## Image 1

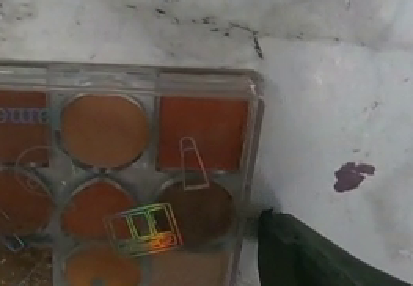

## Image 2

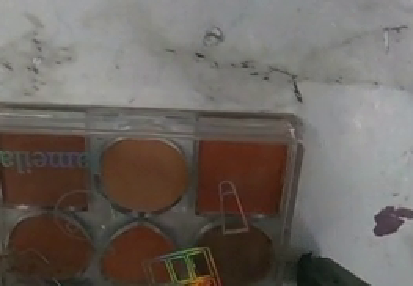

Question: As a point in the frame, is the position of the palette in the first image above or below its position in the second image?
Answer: Above

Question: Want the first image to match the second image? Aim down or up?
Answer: Up

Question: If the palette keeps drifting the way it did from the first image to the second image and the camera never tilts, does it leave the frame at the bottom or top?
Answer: Bottom

